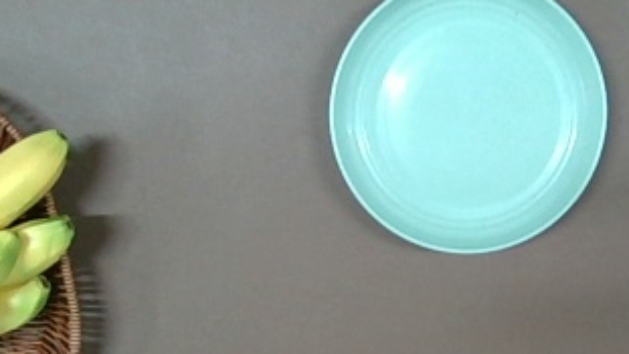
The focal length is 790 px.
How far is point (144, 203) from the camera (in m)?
0.600
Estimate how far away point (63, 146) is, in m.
0.542
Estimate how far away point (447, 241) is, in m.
0.586
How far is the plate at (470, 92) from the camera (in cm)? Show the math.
Real size ~ 19.8 cm
Opposite edges: (330, 112), (605, 112)
Size in pixels = 605 - 330 = 275 px
Distance = focal length * real size / size in pixels = 790 * 19.8 / 275 = 56.9 cm
